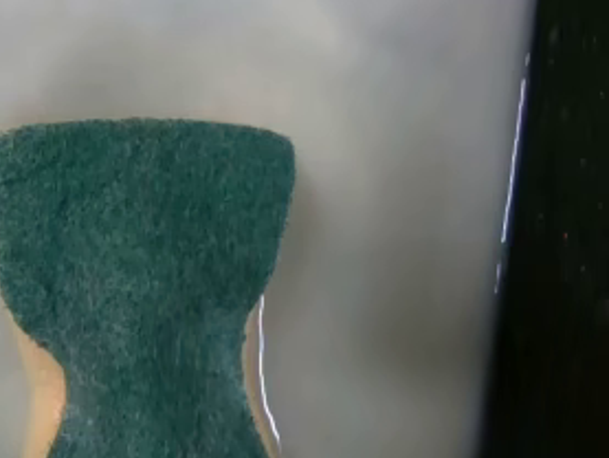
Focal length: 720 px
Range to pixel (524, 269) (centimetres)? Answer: 16.3
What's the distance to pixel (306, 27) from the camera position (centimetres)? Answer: 15.5
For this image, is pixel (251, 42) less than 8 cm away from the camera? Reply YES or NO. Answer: NO.
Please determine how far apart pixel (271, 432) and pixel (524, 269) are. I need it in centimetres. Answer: 6.4
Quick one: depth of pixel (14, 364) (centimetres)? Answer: 13.5
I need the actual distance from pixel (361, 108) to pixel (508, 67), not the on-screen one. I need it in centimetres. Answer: 3.5
